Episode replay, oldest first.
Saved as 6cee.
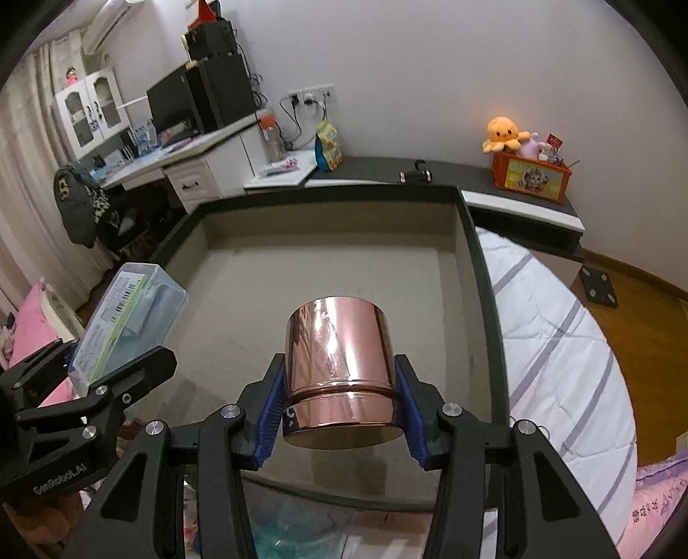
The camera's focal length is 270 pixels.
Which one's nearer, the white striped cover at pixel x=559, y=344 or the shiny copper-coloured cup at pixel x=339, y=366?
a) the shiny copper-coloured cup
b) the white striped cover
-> a) the shiny copper-coloured cup
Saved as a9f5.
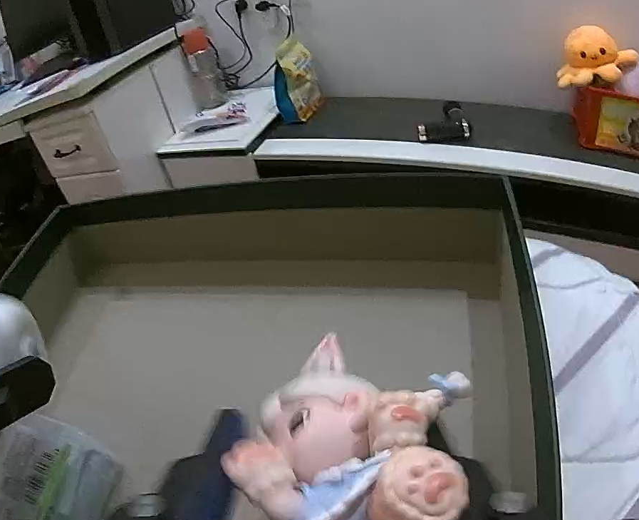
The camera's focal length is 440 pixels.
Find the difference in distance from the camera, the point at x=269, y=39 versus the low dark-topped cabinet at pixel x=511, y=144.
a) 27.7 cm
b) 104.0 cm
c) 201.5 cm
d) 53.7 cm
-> a) 27.7 cm
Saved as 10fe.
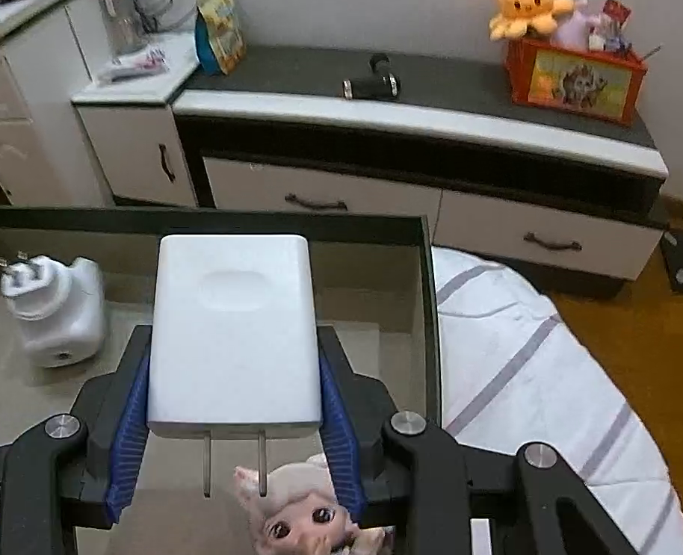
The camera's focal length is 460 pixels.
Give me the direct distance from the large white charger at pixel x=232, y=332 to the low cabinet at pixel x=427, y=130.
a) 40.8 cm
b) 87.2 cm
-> b) 87.2 cm
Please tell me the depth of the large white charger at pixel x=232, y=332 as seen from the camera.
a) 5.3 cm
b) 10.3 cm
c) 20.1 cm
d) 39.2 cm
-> b) 10.3 cm
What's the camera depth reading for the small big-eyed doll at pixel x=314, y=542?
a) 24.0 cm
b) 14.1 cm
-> b) 14.1 cm
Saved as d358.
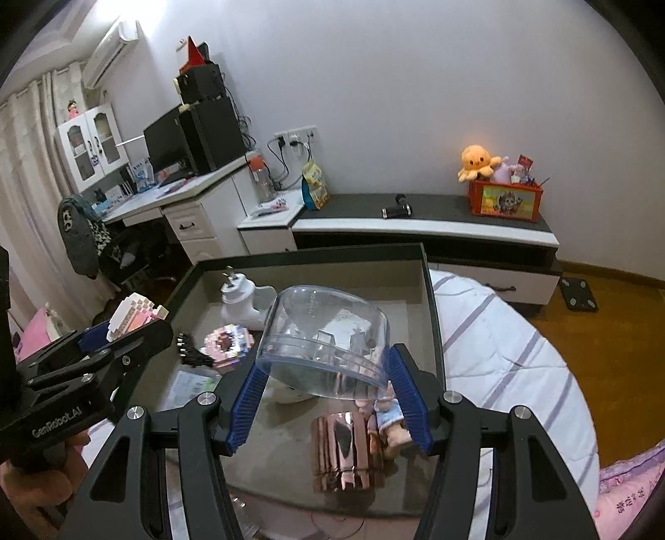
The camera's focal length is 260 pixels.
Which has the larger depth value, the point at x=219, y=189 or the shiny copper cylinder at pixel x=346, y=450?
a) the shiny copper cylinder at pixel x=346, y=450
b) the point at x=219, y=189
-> b) the point at x=219, y=189
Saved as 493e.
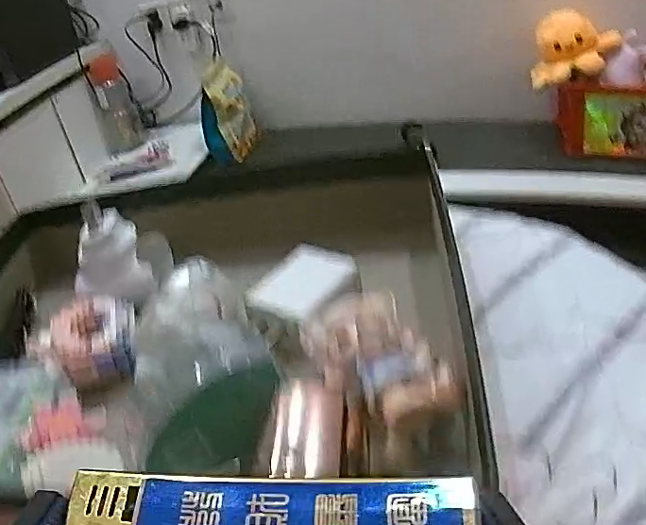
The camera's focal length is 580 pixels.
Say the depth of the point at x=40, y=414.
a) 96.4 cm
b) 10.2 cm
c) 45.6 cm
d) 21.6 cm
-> d) 21.6 cm
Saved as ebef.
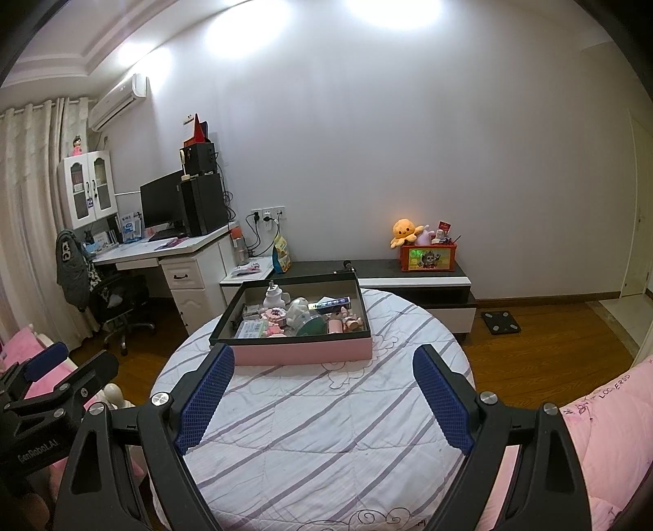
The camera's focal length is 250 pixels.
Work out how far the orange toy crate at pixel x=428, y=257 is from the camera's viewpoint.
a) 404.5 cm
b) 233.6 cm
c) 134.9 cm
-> c) 134.9 cm
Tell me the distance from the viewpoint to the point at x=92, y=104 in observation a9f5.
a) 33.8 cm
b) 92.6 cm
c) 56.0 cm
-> b) 92.6 cm
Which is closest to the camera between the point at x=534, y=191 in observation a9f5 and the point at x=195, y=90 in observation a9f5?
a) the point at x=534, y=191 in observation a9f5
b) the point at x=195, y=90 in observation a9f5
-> a) the point at x=534, y=191 in observation a9f5
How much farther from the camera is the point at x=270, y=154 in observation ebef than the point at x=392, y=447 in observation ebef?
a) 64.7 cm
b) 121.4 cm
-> b) 121.4 cm
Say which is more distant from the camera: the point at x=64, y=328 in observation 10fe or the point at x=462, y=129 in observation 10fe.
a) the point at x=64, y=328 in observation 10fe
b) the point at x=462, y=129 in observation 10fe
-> b) the point at x=462, y=129 in observation 10fe
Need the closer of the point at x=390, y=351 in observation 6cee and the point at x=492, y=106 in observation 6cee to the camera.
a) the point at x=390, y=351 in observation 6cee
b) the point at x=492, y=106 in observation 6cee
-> a) the point at x=390, y=351 in observation 6cee
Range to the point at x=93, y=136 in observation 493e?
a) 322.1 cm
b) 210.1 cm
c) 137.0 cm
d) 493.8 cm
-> c) 137.0 cm
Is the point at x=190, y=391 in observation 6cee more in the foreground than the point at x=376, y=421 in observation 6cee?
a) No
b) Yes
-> a) No
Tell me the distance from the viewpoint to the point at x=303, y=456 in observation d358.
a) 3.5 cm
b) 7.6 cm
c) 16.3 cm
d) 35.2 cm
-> c) 16.3 cm
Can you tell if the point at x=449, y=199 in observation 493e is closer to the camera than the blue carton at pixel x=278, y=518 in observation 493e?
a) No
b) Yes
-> a) No
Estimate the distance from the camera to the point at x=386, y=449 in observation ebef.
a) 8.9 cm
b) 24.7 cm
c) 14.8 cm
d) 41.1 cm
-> b) 24.7 cm
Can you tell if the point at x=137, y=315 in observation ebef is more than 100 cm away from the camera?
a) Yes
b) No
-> a) Yes
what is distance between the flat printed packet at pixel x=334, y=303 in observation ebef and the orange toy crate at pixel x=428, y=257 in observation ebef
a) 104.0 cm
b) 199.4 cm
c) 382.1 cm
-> a) 104.0 cm
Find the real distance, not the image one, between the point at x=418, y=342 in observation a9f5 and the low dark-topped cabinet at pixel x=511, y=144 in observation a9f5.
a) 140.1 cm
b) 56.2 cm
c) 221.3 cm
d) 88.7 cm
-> d) 88.7 cm
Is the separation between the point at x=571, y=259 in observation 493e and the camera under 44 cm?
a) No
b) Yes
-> b) Yes
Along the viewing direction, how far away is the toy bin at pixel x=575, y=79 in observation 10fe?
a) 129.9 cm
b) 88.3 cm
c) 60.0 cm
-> b) 88.3 cm
